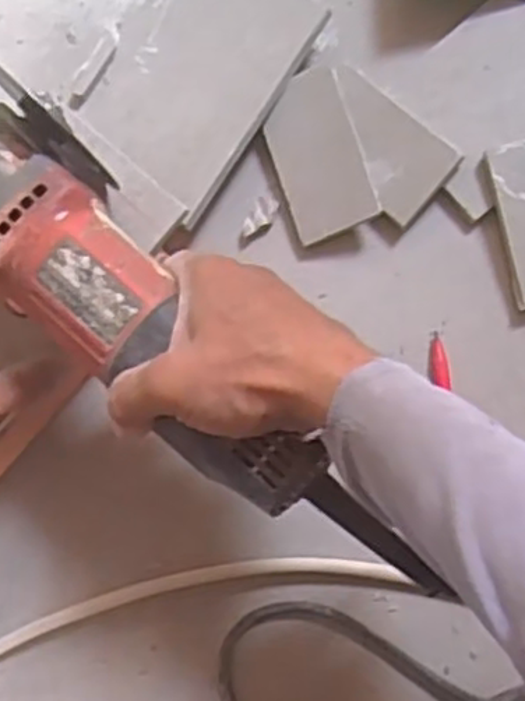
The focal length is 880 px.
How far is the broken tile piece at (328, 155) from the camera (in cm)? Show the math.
Edge pixels: (291, 78), (343, 231)
Real span ≈ 9.3 cm
Span in pixels = sqrt((343 - 291)^2 + (231 - 78)^2) = 162 px
Distance from the camera = focal length * real span / span in pixels = 880 * 9.3 / 162 = 50.5 cm
